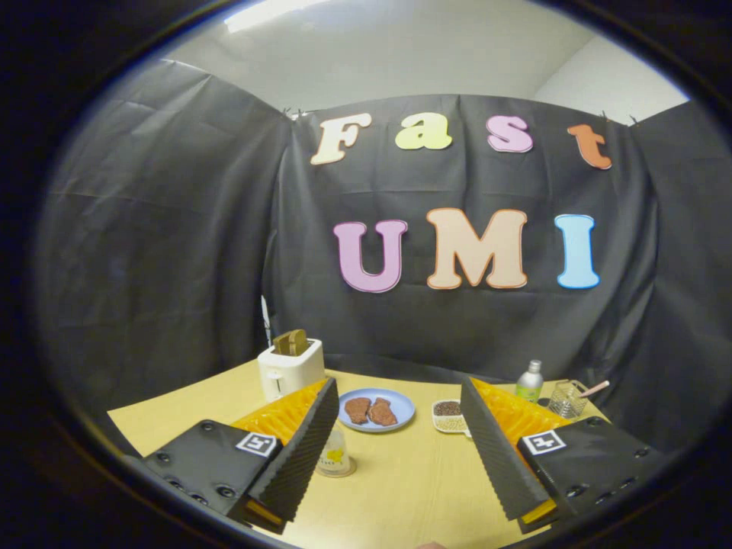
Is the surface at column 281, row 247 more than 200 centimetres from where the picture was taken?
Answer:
no
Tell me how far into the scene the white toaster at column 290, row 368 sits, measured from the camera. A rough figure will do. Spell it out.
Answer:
fifty-three centimetres
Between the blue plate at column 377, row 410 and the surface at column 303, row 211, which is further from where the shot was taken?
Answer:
the surface at column 303, row 211
